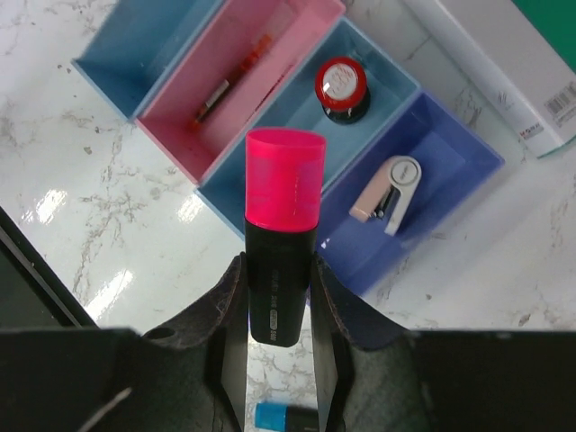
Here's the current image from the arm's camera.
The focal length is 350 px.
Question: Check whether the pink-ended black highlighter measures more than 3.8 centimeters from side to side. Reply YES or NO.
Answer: NO

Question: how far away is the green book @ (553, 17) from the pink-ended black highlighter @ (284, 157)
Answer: Approximately 25.4 centimeters.

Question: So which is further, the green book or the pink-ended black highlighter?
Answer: It's the green book.

